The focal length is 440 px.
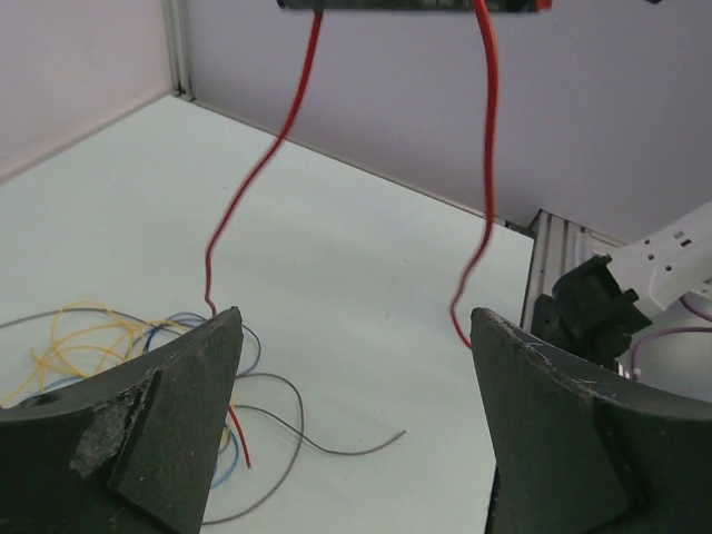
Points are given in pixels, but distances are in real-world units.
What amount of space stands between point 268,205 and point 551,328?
418 mm

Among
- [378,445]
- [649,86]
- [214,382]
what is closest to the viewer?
[214,382]

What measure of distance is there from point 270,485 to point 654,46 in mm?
690

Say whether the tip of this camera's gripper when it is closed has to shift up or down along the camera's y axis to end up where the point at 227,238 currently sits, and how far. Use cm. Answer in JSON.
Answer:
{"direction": "up", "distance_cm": 6.0}

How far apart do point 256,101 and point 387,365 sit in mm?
595

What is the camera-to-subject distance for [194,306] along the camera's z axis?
19.70 inches

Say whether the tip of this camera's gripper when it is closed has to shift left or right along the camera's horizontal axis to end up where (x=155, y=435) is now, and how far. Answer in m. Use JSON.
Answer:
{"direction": "left", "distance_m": 0.040}

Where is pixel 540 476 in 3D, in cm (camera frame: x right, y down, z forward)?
(4.0, 4.6, 9.5)

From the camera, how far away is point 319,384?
1.524ft

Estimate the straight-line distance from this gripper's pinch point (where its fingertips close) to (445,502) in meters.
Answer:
0.34

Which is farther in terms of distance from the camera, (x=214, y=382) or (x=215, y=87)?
(x=215, y=87)

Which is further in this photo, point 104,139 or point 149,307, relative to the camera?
point 104,139

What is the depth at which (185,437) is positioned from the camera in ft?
0.34

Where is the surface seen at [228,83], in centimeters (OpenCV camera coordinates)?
(-25.2, -35.8, 83.0)

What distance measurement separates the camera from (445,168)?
777 millimetres

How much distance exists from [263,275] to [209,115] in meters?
0.40

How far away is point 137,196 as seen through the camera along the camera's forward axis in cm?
60.5

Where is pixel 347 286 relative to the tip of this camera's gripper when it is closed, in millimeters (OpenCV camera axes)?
(-14, 3, 415)

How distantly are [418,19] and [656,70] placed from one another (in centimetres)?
33.2

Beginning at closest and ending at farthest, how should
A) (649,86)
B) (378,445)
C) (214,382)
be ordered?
(214,382) < (378,445) < (649,86)

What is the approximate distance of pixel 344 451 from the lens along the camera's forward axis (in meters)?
0.42

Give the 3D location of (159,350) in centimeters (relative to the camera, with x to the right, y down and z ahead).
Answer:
(-5.0, 2.0, 10.8)

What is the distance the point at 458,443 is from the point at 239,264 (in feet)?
1.10

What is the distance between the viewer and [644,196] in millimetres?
684

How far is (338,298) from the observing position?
54.9 centimetres

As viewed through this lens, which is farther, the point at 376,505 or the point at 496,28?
the point at 496,28

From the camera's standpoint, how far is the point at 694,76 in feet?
1.84
